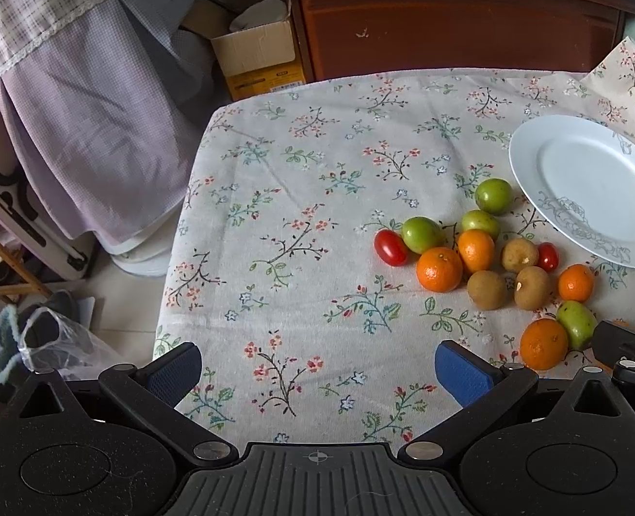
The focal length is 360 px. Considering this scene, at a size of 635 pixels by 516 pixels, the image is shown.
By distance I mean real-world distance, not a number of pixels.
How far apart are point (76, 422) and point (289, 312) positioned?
0.195 m

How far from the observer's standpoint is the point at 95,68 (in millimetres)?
393

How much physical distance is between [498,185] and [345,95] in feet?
0.739

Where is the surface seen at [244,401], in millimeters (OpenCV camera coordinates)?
(-47, 93, 219)

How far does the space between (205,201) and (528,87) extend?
16.58 inches

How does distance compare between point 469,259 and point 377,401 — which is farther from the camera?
point 469,259

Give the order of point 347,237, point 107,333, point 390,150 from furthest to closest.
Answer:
point 107,333 > point 390,150 > point 347,237

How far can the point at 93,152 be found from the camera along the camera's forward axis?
1.558 feet

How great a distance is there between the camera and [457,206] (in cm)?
28.5

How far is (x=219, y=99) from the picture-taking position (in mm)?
570

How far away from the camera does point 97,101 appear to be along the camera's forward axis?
42.5cm

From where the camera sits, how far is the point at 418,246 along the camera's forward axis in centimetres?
24.8

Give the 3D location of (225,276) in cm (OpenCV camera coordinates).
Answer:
(-7.3, 1.4, 28.1)

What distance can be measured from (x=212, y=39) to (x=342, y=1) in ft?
0.808

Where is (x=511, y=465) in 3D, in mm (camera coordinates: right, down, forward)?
(35, 38, 51)

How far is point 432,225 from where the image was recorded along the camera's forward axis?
0.823ft

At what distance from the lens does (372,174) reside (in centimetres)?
32.4

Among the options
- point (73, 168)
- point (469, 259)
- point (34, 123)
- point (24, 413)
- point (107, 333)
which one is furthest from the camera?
point (107, 333)

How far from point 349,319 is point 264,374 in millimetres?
68

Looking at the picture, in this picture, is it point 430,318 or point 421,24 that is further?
point 421,24

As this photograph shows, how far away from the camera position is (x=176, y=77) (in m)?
0.473

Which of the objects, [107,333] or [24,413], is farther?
[107,333]

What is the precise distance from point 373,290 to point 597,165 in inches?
11.06
